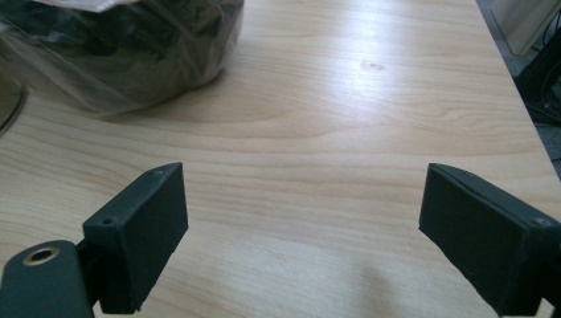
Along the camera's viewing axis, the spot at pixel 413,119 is 7.0 in out.
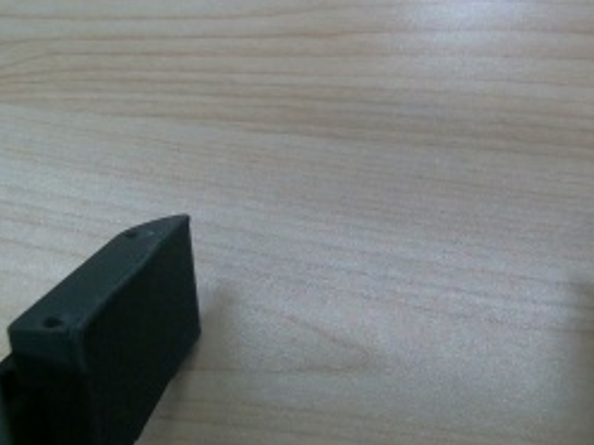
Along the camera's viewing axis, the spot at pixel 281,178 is 4.7 in out.
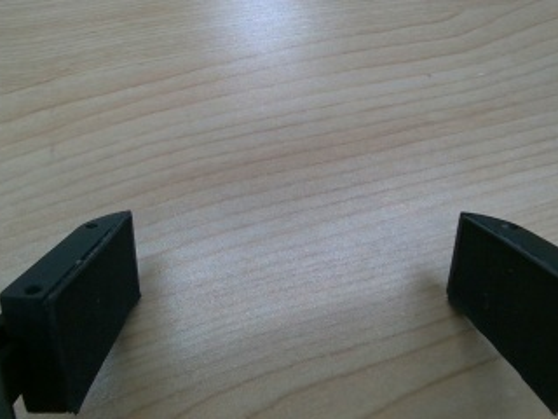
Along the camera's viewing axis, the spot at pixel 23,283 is 2.3 in out.
